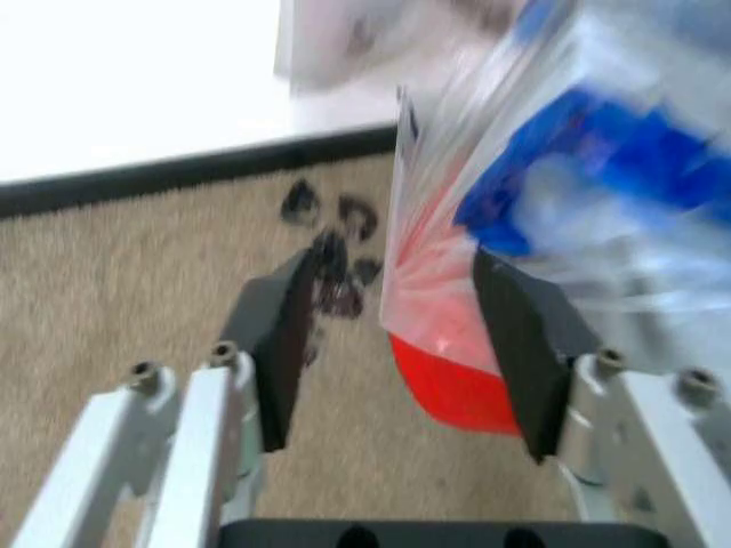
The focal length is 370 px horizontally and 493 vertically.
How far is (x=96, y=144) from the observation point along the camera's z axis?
447 mm

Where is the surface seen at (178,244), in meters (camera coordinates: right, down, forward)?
(-0.259, -0.033, 0.520)

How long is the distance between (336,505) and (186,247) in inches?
13.06

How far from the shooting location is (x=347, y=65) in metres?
0.359

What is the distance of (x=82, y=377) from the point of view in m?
0.449

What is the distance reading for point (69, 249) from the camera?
0.492 metres

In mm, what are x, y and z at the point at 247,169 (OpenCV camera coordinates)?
(-172, -119, 552)

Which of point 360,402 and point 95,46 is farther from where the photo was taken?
point 360,402

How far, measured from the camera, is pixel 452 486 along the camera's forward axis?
0.476m

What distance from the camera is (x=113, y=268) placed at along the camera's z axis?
49.4cm

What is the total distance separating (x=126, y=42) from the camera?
1.215 feet

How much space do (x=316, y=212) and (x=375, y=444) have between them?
0.878 feet

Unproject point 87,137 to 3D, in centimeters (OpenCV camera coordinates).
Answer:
(-32.8, -12.4, 43.7)

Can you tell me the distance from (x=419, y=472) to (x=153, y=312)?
383 mm

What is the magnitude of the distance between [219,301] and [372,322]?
0.701 feet

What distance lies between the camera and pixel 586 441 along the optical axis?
82mm

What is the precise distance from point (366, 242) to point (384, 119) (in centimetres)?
14.2

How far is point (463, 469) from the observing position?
48.5 cm

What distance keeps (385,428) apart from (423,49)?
1.182 ft

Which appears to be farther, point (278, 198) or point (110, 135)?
point (278, 198)
